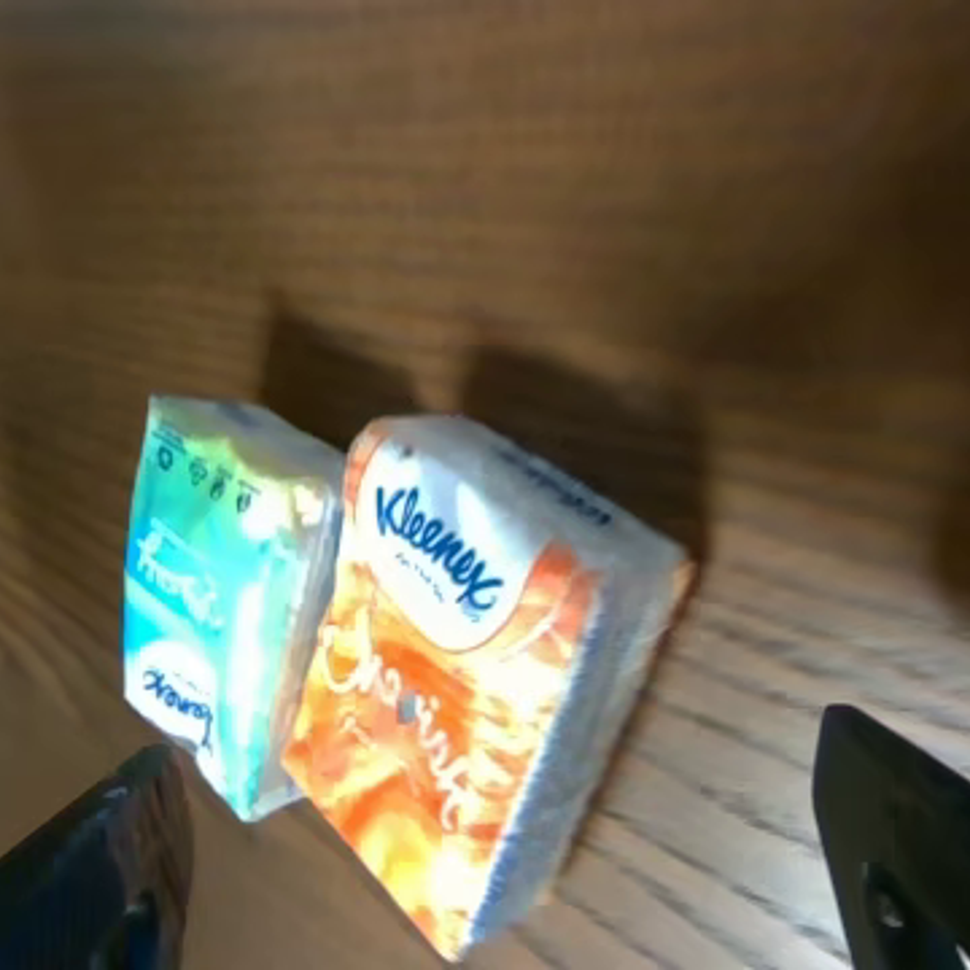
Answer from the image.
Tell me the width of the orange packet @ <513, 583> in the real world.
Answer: 5.4 centimetres
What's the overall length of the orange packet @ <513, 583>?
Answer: 7.6 centimetres
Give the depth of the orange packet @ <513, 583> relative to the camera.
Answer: 12.4 centimetres
